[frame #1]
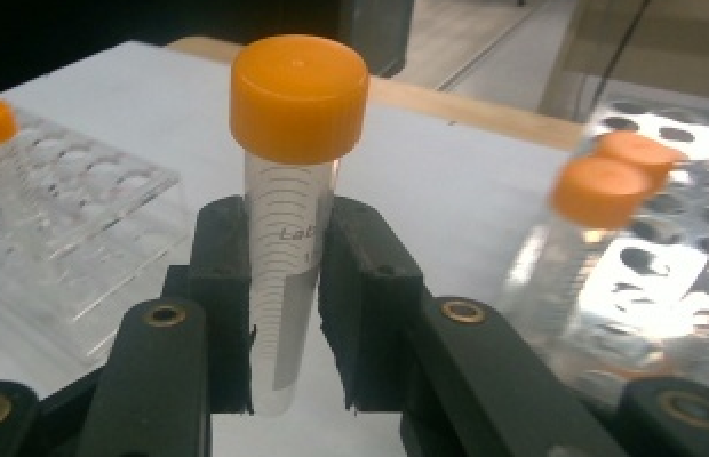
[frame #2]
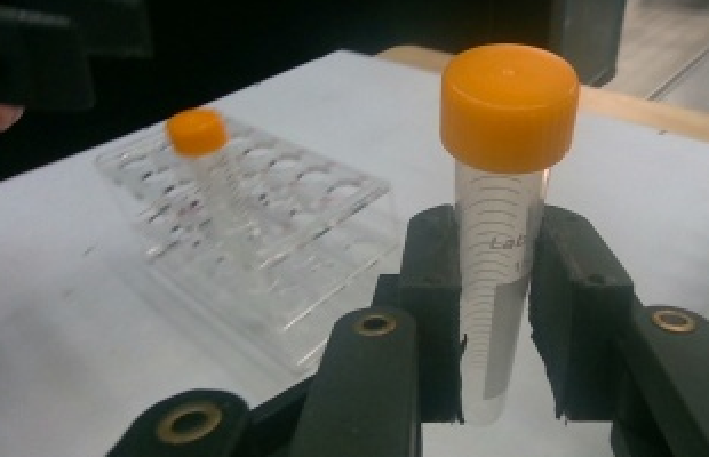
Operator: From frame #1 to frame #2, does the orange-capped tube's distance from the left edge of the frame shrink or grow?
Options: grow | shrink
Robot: grow
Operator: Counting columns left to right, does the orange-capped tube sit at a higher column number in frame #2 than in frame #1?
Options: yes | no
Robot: yes
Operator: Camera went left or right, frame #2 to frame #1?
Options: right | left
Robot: right
